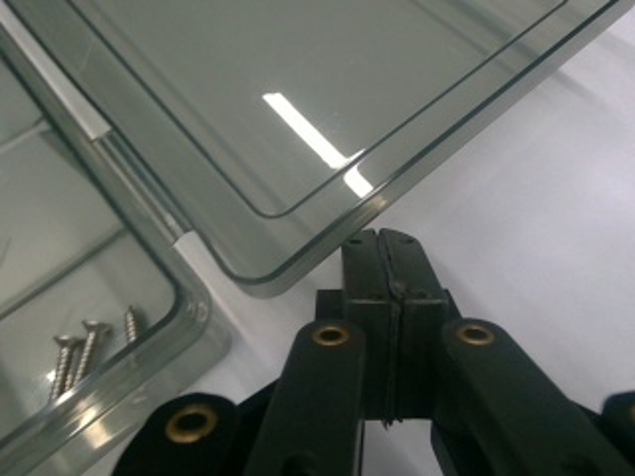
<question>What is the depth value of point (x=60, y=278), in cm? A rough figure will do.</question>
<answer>About 12 centimeters.</answer>
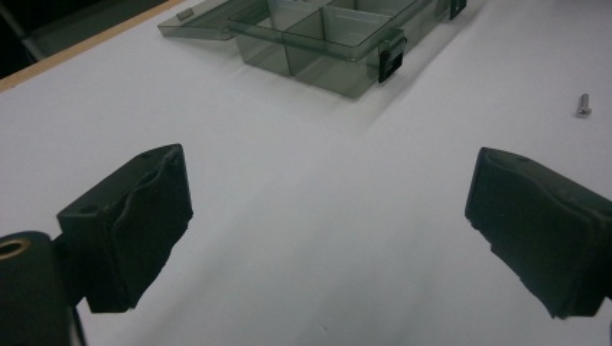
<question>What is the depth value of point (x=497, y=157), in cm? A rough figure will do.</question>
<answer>About 8 centimeters.</answer>
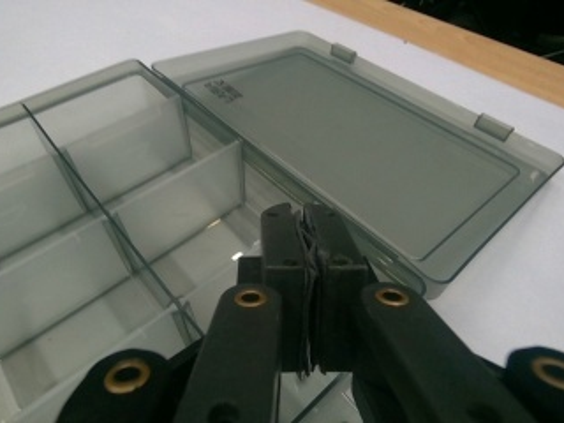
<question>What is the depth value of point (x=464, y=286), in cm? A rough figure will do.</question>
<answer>About 17 centimeters.</answer>
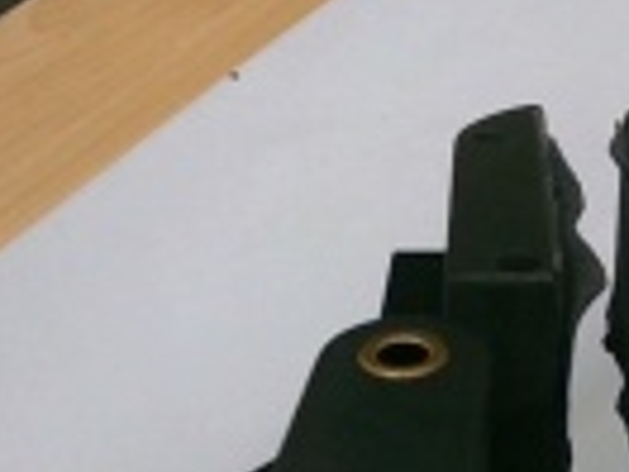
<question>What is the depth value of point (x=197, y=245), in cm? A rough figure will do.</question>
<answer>About 26 centimeters.</answer>
